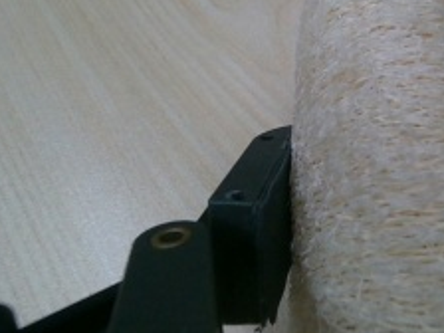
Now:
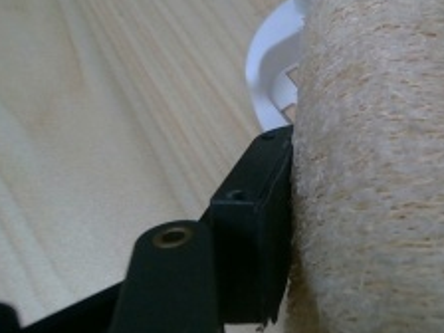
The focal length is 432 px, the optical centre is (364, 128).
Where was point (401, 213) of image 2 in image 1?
moved
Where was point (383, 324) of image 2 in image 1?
moved
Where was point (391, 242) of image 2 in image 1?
moved
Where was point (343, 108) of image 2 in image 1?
moved
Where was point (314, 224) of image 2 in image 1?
moved
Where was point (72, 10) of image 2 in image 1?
out of view
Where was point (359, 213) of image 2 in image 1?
moved
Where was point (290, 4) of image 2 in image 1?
out of view
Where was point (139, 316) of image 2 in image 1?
on the gripper
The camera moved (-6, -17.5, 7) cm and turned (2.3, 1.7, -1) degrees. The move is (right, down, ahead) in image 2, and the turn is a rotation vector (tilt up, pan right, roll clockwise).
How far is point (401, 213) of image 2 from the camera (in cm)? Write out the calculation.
Match in image 1: it moved, so can't triangulate
Depth ≈ 6.4 cm
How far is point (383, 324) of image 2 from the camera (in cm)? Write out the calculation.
Match in image 1: it moved, so can't triangulate
Depth ≈ 5.9 cm
